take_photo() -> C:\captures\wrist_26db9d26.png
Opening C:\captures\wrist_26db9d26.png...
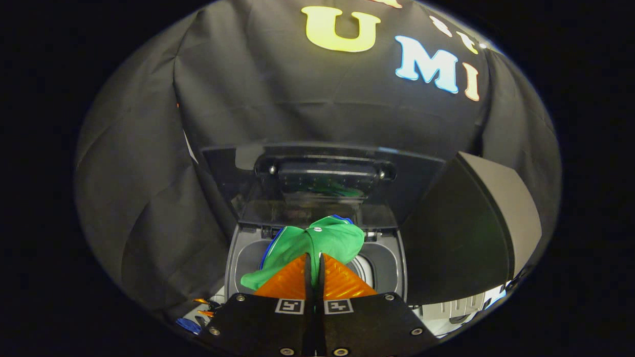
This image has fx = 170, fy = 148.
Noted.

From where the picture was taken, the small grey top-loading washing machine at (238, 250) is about 30.3 cm away.
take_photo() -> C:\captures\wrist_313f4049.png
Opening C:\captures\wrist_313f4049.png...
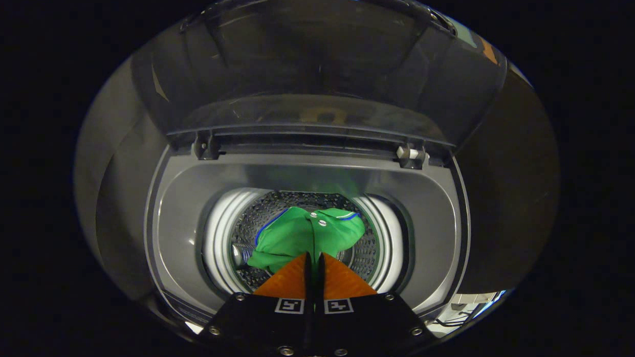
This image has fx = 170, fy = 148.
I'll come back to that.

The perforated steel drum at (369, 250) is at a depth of 18.7 cm.
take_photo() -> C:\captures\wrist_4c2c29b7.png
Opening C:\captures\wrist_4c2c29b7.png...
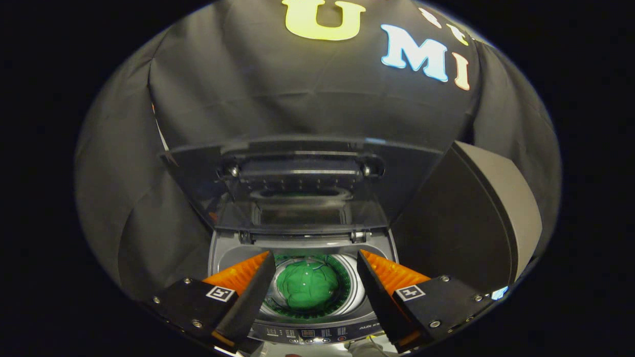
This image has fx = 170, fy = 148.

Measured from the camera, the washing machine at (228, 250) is 27.2 cm away.
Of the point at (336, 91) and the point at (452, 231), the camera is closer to the point at (452, 231).
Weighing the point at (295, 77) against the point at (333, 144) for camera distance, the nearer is the point at (333, 144).
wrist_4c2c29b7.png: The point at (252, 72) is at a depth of 42.0 cm.
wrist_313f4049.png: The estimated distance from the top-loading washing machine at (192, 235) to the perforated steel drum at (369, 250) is 23.1 cm.
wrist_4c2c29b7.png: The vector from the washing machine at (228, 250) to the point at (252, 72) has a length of 59.2 cm.
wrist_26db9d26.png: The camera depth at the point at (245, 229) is 34.5 cm.
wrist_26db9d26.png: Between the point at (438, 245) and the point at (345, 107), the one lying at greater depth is the point at (345, 107).
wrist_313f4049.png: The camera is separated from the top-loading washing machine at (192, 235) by 16.0 cm.
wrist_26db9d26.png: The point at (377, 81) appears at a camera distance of 54.5 cm.
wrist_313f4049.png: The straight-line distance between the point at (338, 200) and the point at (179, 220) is 20.9 cm.
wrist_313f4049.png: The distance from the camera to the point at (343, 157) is 15.9 cm.
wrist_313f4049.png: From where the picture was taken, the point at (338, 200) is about 21.0 cm away.
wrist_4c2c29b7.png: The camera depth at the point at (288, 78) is 47.7 cm.
